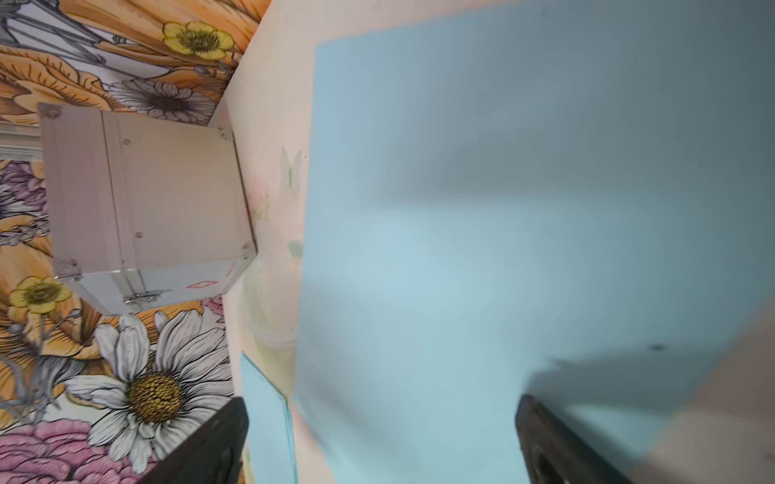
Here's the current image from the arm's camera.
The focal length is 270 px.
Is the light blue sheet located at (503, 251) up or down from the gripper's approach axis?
up
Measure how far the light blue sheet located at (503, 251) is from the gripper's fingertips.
69 mm
